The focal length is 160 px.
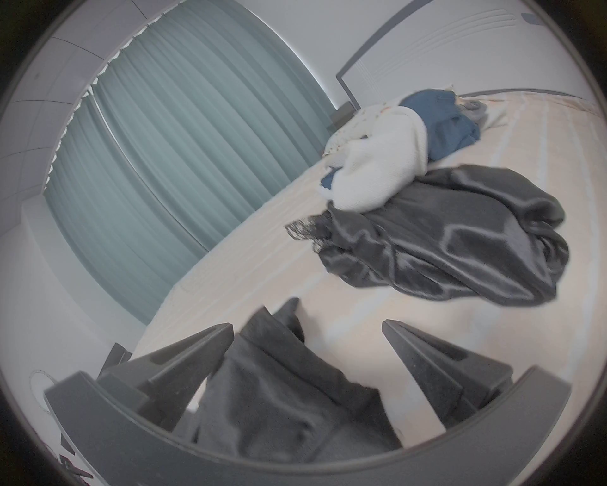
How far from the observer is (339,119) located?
111.6 cm

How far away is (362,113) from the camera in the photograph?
2.646 ft

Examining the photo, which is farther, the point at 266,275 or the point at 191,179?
the point at 191,179

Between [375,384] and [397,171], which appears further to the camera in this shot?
[397,171]

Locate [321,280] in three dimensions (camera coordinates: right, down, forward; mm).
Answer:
(23, 45, 191)

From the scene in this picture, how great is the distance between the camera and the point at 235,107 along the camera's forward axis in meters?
1.02

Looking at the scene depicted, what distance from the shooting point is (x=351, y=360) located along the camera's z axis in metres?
0.10

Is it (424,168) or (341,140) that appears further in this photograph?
(341,140)

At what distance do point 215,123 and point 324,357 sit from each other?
5.149 feet

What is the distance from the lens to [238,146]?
3.797 feet

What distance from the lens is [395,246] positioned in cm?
12.0

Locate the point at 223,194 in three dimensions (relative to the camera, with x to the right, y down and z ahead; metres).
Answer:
(-0.670, -0.408, 1.274)

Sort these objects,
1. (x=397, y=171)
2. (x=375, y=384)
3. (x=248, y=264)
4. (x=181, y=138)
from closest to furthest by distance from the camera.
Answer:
(x=375, y=384)
(x=397, y=171)
(x=248, y=264)
(x=181, y=138)

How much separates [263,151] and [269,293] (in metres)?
1.31

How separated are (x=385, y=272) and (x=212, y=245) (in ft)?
5.19

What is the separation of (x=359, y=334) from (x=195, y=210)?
5.080 ft

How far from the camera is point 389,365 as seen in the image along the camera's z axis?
3.37 inches

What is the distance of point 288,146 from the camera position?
4.094 feet

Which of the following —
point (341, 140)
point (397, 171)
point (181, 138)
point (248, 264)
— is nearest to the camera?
point (397, 171)

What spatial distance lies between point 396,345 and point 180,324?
1.756 ft

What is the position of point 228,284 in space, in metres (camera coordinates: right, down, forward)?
(-0.180, 0.100, 0.367)

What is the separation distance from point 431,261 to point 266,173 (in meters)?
1.40

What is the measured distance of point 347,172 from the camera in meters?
0.18
